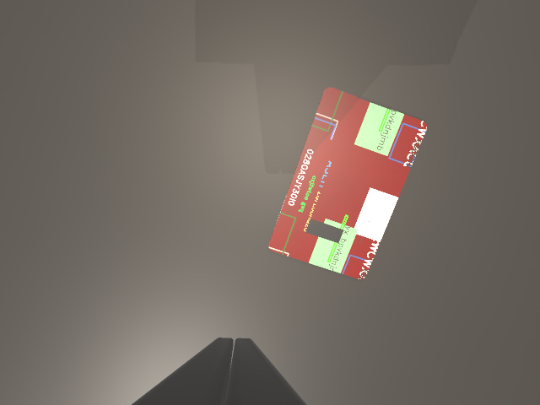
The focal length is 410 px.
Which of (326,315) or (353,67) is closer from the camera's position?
(353,67)

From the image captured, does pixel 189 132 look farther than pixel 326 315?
No

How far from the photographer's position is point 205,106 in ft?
0.636

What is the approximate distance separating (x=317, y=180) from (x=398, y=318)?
0.290 ft

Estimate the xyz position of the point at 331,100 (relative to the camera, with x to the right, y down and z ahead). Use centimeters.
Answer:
(2.9, -4.9, 19.4)

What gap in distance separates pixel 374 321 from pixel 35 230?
181mm

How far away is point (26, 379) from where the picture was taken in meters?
0.219

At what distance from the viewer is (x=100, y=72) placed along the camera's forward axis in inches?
7.45

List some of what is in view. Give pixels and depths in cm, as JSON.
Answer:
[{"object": "card", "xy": [346, 183], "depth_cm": 20.2}]

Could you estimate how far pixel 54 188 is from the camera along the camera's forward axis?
0.199m

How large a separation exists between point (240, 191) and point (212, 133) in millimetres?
31

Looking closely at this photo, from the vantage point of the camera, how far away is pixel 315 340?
0.219m

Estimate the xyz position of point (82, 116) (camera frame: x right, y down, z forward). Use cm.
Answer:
(-8.9, -4.1, 19.3)

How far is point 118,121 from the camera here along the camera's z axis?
0.194m

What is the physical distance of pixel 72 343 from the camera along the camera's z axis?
0.707 feet

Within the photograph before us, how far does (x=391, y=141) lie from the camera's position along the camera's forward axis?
0.199m

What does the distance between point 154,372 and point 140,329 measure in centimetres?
2.6
